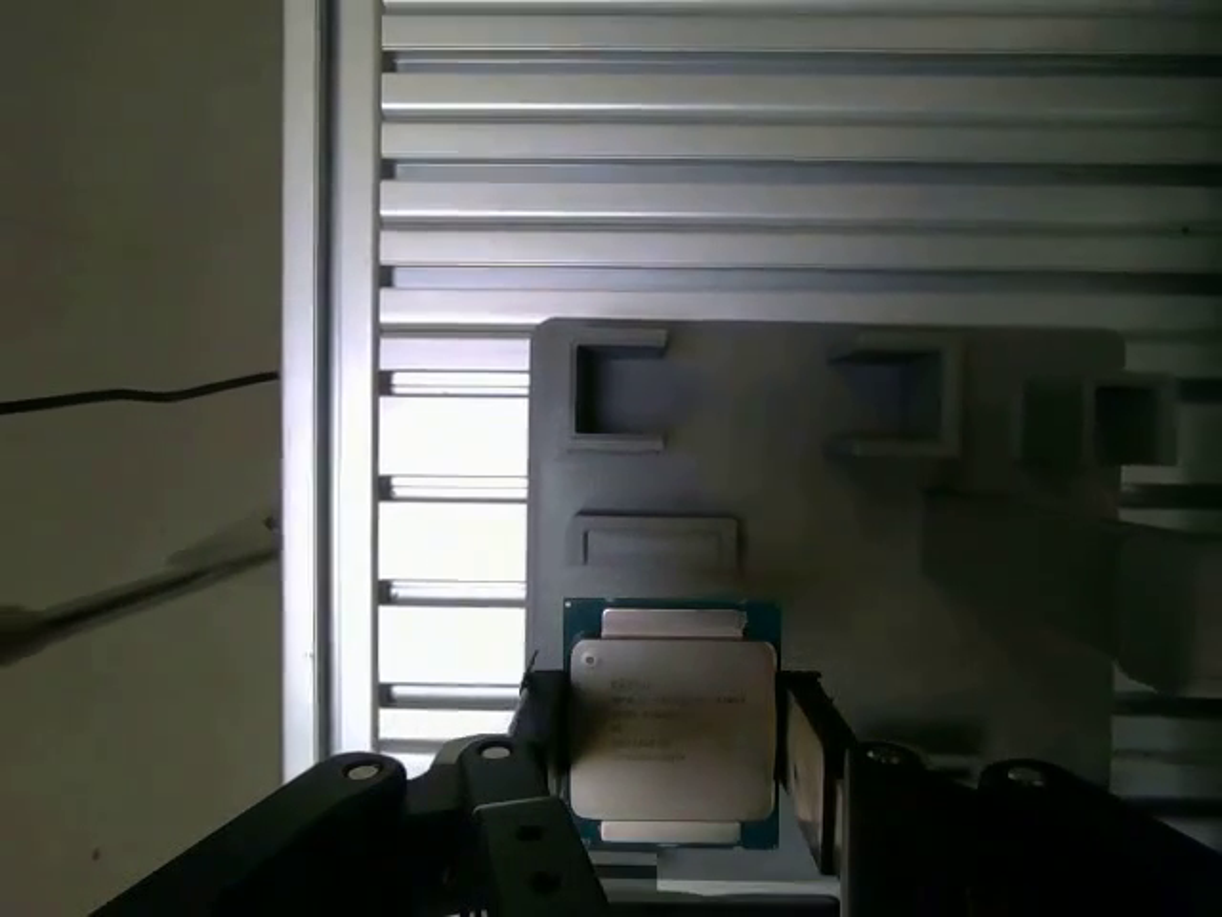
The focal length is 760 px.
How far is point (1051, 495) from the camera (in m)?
0.28
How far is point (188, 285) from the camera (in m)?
1.10
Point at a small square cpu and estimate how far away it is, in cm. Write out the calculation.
Pixel: (673, 679)
Endpoints: (673, 602), (673, 845)
Span in the image = 845 - 602 = 243 px
Physical span ≈ 4.9 cm
Depth = focal length * physical span / span in the image = 760 * 4.9 / 243 = 15.3 cm
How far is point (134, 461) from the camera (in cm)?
110.6
